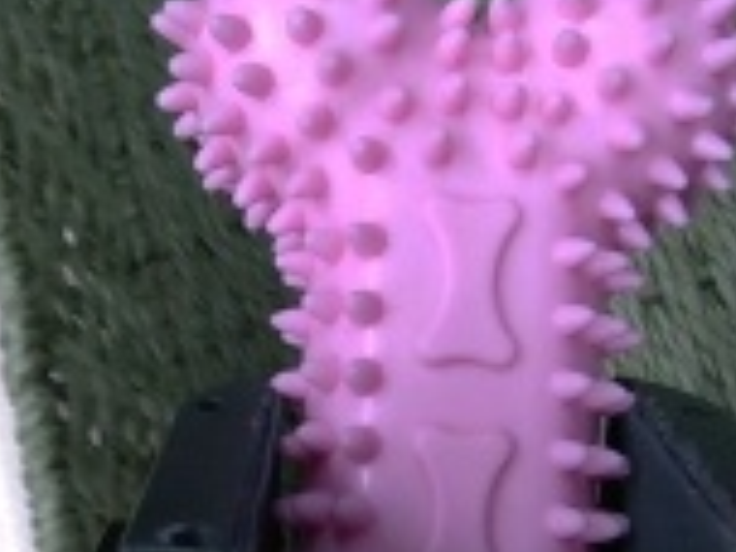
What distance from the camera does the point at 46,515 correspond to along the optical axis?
14.5 centimetres

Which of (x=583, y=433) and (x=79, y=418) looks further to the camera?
(x=79, y=418)

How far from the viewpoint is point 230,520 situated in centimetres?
6.9

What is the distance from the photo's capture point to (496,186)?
3.00 inches

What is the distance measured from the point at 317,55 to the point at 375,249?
0.015 m

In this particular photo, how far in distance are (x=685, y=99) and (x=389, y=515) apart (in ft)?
0.119

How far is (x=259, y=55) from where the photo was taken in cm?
7.9

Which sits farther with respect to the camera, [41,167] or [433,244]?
[41,167]

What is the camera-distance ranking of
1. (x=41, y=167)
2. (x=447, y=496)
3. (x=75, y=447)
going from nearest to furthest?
(x=447, y=496) → (x=75, y=447) → (x=41, y=167)

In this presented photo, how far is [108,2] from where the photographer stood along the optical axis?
0.827ft

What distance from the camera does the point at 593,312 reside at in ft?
0.246

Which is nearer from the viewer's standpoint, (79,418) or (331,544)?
(331,544)

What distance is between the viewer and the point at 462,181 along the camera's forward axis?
0.251ft

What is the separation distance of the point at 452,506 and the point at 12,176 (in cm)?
12.0

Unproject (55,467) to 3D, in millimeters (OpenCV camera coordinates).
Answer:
(-45, 28, 149)

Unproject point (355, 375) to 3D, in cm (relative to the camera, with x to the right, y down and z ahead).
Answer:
(-0.1, 0.7, 7.4)

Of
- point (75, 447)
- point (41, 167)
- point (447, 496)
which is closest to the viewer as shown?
point (447, 496)

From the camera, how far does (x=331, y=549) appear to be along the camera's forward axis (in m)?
0.074

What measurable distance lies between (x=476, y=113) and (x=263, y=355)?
0.146m

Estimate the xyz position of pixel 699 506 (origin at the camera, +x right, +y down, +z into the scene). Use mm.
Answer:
(23, 16, 74)

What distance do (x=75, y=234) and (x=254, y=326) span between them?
0.147 feet

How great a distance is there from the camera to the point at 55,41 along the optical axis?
225mm
